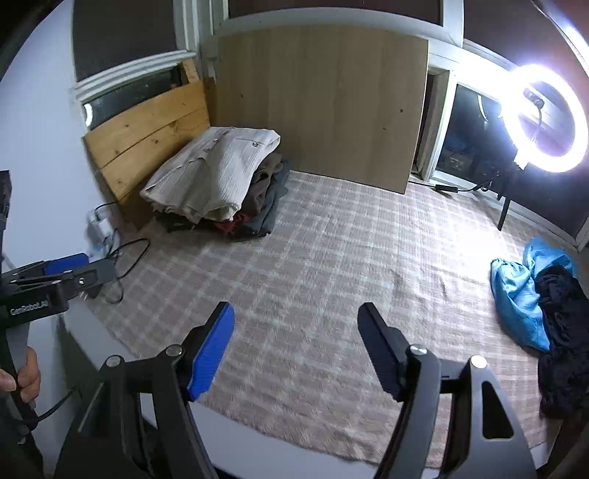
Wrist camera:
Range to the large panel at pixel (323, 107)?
The large panel at pixel (323, 107) sits about 42.8 centimeters away.
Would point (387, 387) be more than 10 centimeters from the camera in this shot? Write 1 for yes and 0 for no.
0
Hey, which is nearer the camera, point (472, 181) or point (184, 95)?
The closer one is point (184, 95).
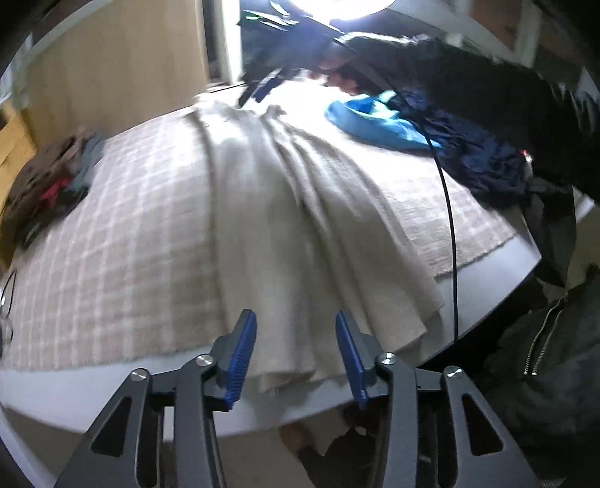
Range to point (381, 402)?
Point (381, 402) sits about 6.6 centimeters away.
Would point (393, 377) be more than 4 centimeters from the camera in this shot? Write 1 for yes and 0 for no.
1
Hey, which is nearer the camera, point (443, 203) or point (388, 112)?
The closer one is point (443, 203).
